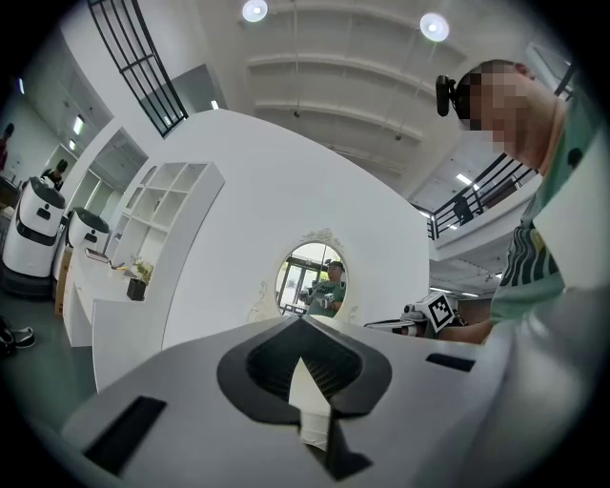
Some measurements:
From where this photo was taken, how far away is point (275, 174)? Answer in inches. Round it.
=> 48
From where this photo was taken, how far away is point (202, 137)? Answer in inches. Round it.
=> 59
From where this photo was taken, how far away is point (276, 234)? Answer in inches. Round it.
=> 40
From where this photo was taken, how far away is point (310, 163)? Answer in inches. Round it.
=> 50
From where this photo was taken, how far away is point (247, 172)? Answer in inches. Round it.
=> 48
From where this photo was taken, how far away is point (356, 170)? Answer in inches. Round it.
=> 50
